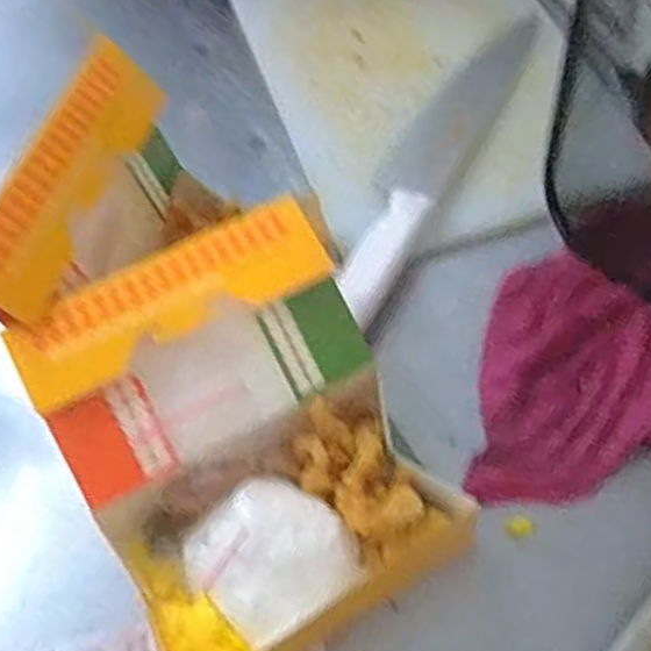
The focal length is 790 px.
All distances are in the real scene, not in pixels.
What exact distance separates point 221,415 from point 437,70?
35.5 cm

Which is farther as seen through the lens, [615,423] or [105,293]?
[615,423]

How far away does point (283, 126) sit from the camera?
0.63 m

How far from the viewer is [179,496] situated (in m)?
0.45

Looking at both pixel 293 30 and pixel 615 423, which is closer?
pixel 615 423

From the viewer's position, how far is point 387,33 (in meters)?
0.66

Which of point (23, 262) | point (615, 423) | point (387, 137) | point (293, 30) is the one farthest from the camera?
point (293, 30)

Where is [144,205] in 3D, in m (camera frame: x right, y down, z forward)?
(-0.114, -0.076, 0.500)

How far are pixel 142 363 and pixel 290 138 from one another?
267 millimetres

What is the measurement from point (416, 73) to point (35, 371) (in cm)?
38.8

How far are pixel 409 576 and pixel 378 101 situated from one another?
369 millimetres

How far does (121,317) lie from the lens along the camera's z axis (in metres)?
0.42

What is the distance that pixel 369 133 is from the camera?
23.83 inches

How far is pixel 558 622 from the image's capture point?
431 millimetres

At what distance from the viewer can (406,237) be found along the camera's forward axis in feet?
1.76

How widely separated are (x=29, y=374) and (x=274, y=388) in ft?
0.42

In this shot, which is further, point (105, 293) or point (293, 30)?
point (293, 30)

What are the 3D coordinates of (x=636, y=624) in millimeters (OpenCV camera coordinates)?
(146, 141, 369)

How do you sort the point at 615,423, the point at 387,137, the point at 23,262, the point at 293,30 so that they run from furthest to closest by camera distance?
the point at 293,30 → the point at 387,137 → the point at 615,423 → the point at 23,262

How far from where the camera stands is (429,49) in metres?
0.65

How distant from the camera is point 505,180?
570 millimetres

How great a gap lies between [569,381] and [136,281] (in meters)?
0.27

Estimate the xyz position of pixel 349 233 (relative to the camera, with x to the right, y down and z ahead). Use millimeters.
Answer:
(16, -64, 542)
